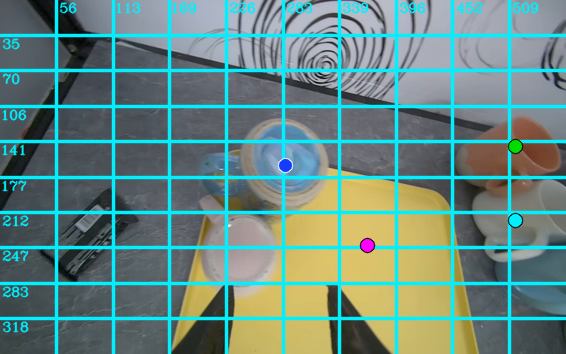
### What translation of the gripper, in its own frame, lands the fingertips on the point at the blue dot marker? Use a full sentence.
The end effector reaches the point at the blue dot marker with its fingertips after moving 0.6 centimeters right, 1.9 centimeters up and 10.2 centimeters forward.

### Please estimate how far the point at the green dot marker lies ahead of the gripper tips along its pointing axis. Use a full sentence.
Projected onto the approach axis, the distance from the fingertips to the point at the green dot marker comes to 21.8 centimeters.

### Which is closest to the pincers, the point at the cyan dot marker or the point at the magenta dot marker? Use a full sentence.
Measured against the point at the cyan dot marker and the point at the magenta dot marker, the gripper tips sit closer to the point at the magenta dot marker.

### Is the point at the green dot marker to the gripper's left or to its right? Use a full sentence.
From the hand's current position, the point at the green dot marker is to the right.

